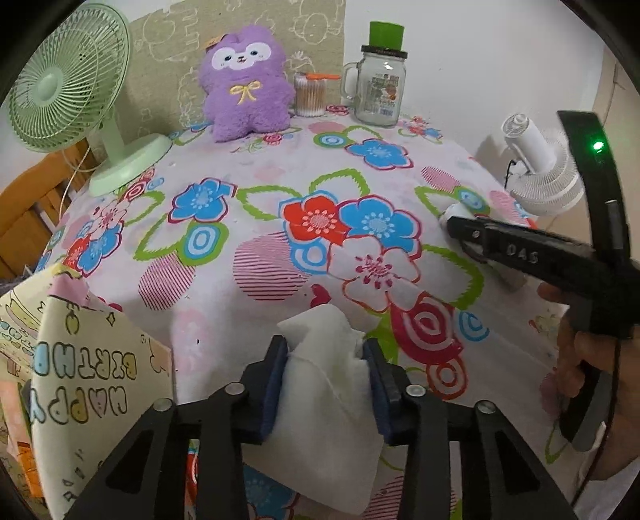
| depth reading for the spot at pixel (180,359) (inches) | 5 |
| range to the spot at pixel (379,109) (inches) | 12 |
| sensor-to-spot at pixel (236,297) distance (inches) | 6 |
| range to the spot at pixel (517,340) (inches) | 5 |
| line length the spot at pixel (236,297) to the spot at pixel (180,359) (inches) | 2 |
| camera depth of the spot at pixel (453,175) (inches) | 10 |
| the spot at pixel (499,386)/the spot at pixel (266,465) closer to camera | spot at pixel (266,465) |
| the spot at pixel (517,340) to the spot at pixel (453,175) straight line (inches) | 9 |
